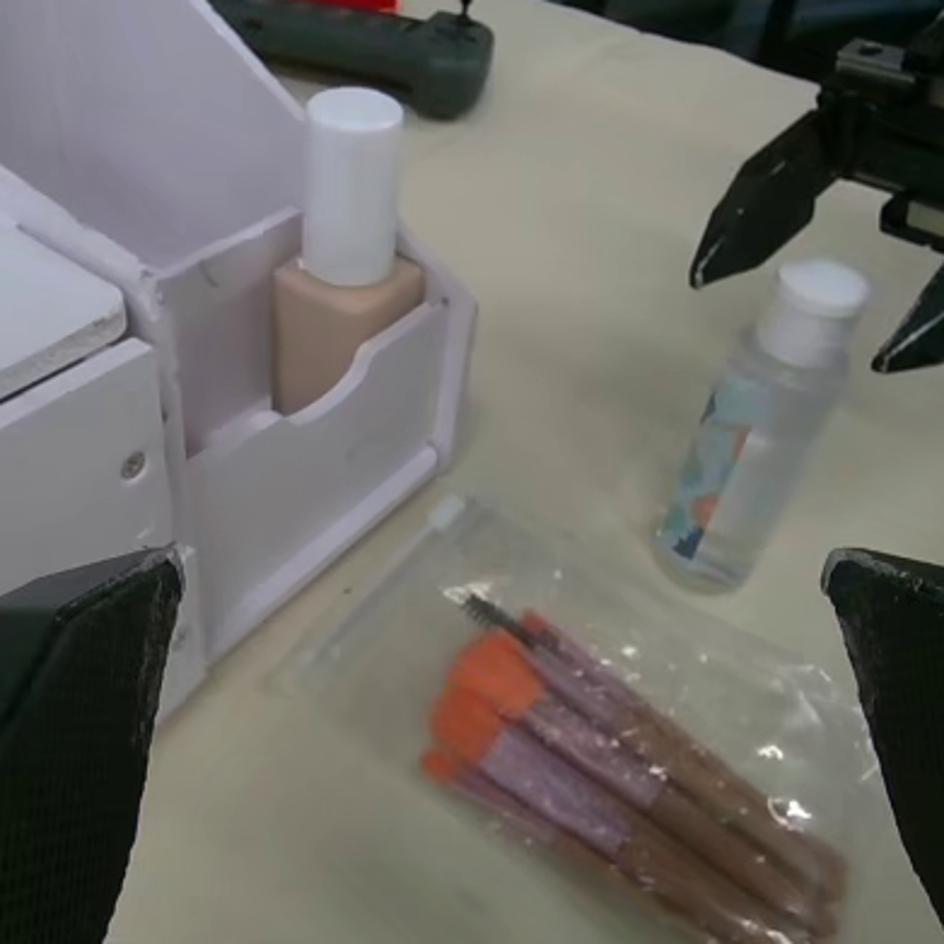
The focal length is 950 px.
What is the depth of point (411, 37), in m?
0.502
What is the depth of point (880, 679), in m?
0.091
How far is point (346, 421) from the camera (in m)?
0.252
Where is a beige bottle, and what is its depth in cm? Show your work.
Pixel: (351, 286)
Edges: (348, 88), (348, 365)
Size in pixels = 365 - 88 = 277 px
Physical size ≈ 7.0 cm
Distance = focal length × physical size / size in pixels = 950 × 7.0 / 277 = 24.0 cm
